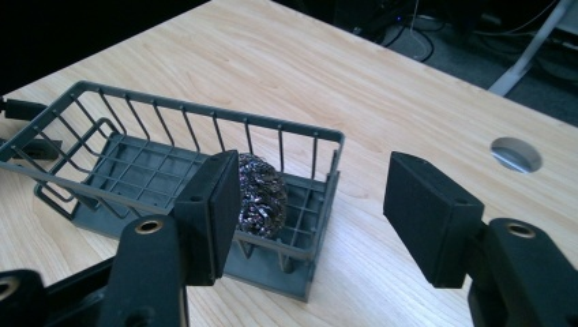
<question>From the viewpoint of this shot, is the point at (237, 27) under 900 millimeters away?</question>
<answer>yes</answer>
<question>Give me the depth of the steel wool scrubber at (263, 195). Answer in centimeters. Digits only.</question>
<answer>18.9</answer>
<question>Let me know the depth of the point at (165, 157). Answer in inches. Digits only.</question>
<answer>10.7</answer>
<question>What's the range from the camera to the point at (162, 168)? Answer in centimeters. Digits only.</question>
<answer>27.5</answer>
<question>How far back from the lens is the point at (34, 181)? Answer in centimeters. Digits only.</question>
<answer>31.5</answer>
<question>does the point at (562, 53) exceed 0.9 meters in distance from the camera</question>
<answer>yes</answer>
